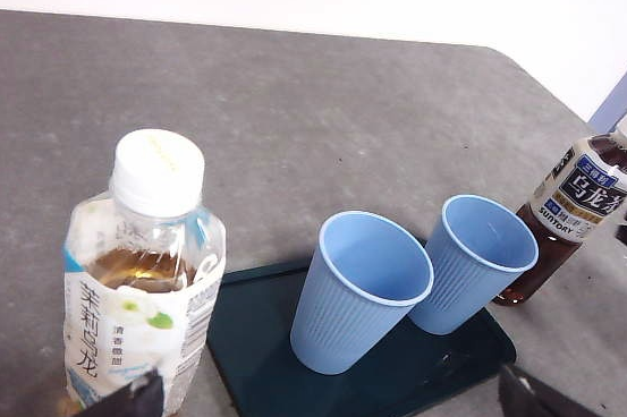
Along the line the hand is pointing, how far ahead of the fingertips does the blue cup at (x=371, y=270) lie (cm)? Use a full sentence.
The forward distance from the fingertips along the gripper's axis to the blue cup at (x=371, y=270) is 26.0 centimeters.
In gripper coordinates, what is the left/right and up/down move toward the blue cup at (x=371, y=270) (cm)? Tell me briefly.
Shift 2.8 centimeters right and 7.4 centimeters down.
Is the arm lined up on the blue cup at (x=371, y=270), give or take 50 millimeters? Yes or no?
no
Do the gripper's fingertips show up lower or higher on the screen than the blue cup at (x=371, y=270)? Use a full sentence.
The gripper's fingertips are lower in the picture.
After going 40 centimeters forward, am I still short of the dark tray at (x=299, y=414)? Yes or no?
no
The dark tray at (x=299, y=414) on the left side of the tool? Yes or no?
yes
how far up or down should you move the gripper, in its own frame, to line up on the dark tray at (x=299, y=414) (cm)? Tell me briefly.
Shift 16.1 centimeters down.
